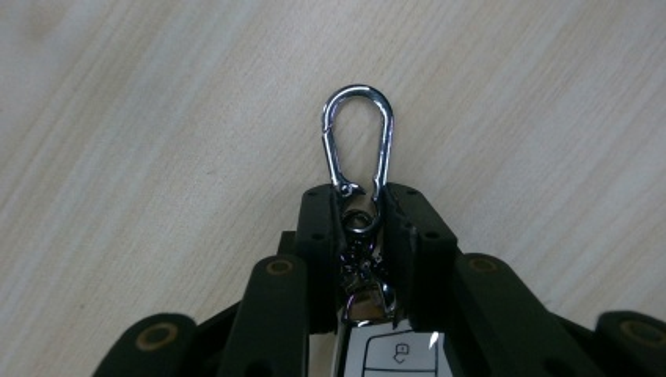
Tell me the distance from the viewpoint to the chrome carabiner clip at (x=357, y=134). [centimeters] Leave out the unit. 10.9
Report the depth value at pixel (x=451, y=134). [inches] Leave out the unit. 4.2
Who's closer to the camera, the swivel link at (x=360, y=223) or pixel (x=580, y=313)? swivel link at (x=360, y=223)
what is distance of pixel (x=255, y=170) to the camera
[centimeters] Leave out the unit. 11.1
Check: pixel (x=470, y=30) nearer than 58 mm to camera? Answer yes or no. no
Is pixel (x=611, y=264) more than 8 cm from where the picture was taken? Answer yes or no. yes
